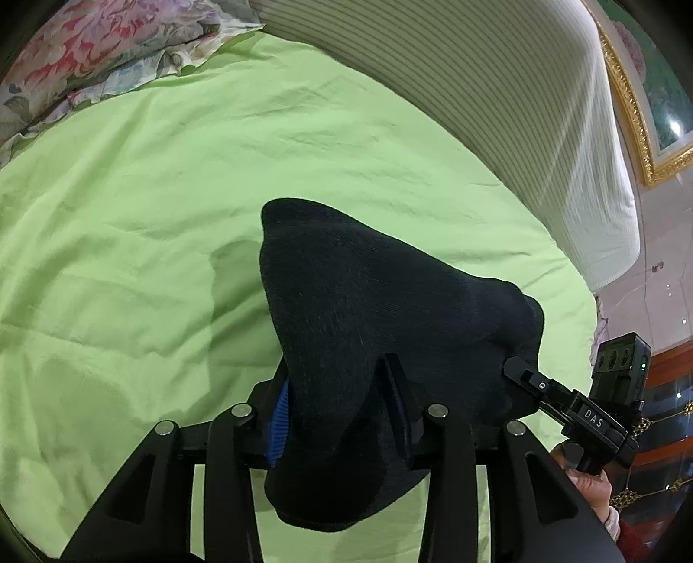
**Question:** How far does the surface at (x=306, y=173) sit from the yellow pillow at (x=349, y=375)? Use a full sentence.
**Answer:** No yellow pillow in view, so I can't say.

